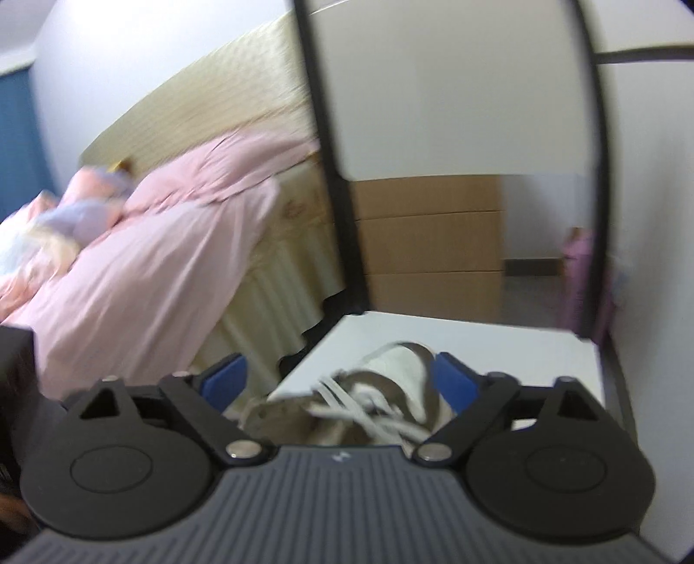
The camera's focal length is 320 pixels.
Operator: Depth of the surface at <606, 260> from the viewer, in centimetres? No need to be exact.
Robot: Around 27 cm
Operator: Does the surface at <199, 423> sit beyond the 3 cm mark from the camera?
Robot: Yes
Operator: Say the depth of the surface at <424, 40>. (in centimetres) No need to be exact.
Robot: Around 26 cm
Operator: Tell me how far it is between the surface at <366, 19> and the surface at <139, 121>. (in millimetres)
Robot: Around 1367 mm
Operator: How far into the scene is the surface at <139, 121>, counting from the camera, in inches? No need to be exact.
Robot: Around 45 in
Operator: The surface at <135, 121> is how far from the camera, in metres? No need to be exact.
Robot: Around 1.16 m
